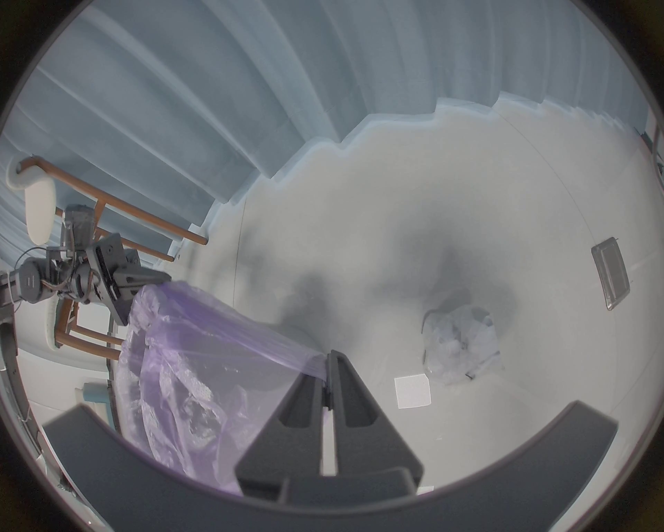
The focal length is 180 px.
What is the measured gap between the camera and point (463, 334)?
0.160 metres

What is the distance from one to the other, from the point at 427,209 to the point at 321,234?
0.208 meters

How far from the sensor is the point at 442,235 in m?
0.260

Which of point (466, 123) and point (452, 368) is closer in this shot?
point (452, 368)

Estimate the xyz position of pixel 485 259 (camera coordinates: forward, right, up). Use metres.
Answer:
(0.220, 0.235, 0.011)

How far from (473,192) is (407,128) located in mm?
246

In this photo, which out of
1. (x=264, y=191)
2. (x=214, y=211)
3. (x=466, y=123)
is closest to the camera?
(x=466, y=123)

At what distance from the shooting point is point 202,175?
415 millimetres

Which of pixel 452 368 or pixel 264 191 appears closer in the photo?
pixel 452 368

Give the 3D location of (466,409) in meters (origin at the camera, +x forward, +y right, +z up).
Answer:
(0.168, 0.187, -0.197)

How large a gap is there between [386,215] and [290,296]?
23.9 centimetres

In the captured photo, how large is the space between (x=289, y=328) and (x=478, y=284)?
326 millimetres

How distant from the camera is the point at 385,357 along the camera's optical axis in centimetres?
24.2

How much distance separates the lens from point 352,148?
41.2 cm

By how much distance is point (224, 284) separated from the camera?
45.4cm

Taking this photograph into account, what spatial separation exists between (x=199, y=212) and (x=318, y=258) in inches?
21.18

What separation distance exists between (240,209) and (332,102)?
0.418 m

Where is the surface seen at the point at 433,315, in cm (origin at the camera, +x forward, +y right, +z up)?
(22.2, 14.2, -6.6)

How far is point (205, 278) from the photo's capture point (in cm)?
50.9

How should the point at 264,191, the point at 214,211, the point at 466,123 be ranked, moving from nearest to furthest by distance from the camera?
the point at 466,123, the point at 264,191, the point at 214,211

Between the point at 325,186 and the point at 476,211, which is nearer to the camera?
the point at 476,211

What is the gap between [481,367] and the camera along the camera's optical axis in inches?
4.95

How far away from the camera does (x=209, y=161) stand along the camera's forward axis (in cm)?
40.9
